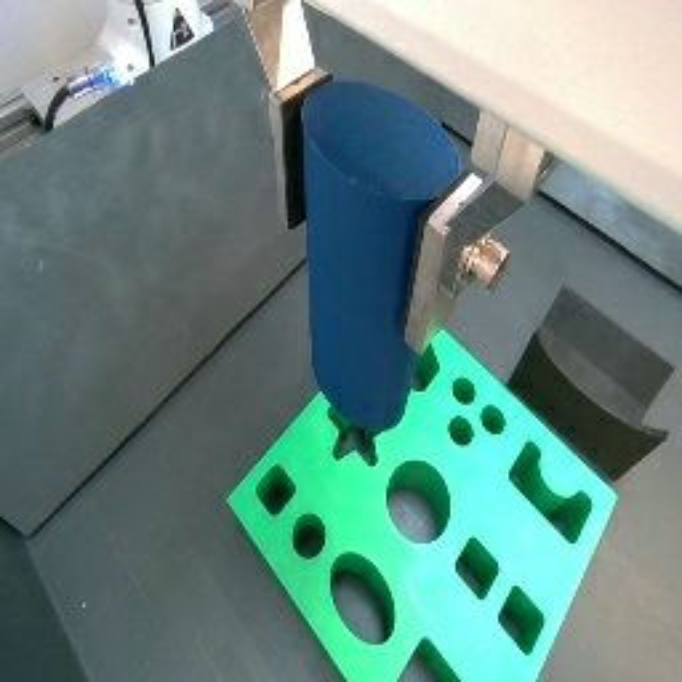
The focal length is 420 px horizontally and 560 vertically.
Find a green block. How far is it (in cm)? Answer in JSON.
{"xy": [302, 512], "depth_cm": 33.7}
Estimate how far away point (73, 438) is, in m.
0.38
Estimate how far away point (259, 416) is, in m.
0.43
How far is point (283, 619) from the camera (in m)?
0.35
